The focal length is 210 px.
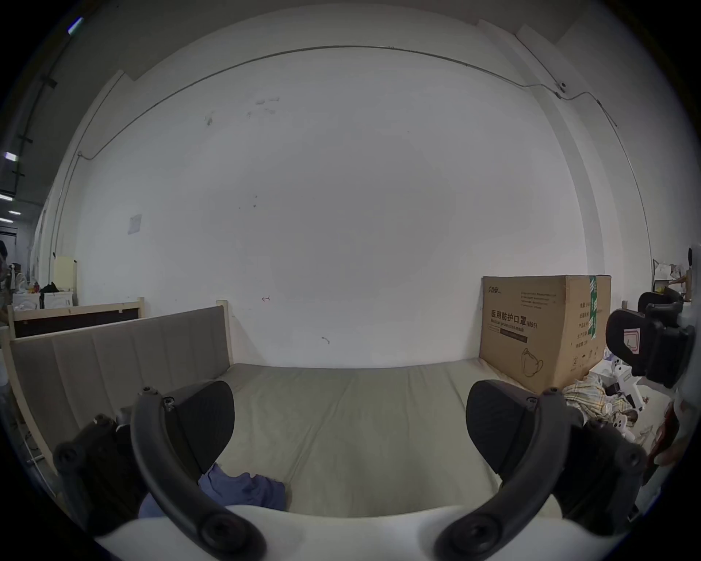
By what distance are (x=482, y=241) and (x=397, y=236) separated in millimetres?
522

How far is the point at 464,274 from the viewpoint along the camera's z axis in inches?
41.46

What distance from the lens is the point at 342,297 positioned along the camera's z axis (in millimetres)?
1078

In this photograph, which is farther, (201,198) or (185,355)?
(201,198)

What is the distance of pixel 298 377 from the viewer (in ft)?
3.116

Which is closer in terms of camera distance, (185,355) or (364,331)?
(185,355)

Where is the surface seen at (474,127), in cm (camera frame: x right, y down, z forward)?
(88.1, -109.8, 102.8)

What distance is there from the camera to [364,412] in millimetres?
649

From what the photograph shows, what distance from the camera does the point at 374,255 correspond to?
106.9cm

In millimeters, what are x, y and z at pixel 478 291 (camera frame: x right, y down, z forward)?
(738, 57, 1052)

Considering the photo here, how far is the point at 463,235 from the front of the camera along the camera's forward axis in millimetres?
1049

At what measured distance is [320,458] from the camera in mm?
419

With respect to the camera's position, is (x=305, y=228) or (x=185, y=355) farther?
(x=305, y=228)

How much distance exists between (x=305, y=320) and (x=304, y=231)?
48.1 centimetres

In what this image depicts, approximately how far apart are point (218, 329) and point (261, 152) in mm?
1110

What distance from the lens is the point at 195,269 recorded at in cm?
110.8

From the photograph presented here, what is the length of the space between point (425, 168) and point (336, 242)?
69.0 centimetres

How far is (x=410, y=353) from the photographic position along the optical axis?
3.504 ft

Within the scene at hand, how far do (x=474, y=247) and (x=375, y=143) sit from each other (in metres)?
0.844

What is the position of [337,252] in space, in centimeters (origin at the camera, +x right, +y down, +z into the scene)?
(-6.7, -15.4, 107.6)

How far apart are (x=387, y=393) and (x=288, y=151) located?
1.414m
